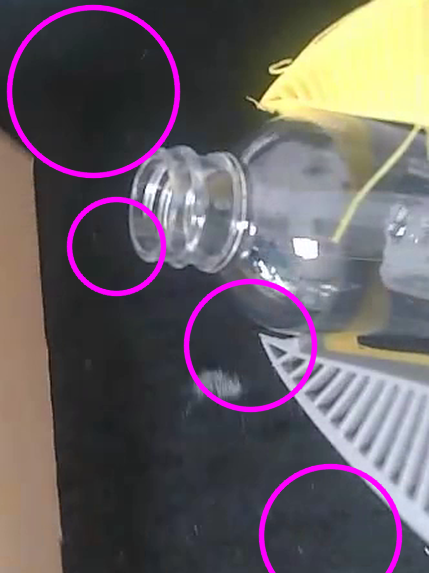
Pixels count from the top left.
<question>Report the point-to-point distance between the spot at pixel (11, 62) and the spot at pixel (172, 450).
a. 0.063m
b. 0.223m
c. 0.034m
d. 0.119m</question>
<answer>d</answer>
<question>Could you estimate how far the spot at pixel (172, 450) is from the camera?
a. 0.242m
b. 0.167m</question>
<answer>b</answer>
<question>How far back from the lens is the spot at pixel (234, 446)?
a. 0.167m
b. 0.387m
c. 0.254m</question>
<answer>a</answer>
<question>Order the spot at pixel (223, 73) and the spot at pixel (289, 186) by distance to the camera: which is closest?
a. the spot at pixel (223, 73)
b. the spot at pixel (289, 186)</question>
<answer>b</answer>
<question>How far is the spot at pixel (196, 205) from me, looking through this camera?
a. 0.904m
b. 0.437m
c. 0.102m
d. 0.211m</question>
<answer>c</answer>
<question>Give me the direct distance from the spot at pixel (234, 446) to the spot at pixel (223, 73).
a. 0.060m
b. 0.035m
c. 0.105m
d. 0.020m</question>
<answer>c</answer>
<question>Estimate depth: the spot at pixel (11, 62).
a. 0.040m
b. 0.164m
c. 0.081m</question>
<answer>b</answer>
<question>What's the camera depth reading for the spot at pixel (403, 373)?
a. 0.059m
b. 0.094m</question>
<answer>b</answer>
